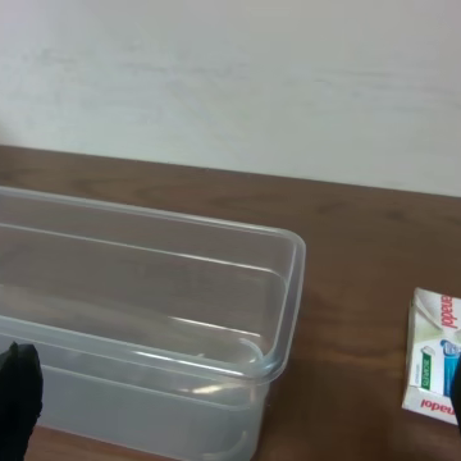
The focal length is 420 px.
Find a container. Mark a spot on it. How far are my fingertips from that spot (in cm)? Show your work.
Where the fingertips would meet: at (245, 381), depth ≈ 9.5 cm
Container: at (149, 295), depth ≈ 34.8 cm
Forward = object depth - fingertip depth = 34.8 - 9.5 = 25.3 cm
Right of the fingertips ≈ -8.1 cm
Down from the fingertips ≈ 2.1 cm
Distance = √(forward² + right² + down²) = √(25.3² + (-8.1)² + 2.1²) = 26.6 cm
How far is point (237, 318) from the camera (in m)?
0.338
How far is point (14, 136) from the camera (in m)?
0.677
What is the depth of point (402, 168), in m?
0.587
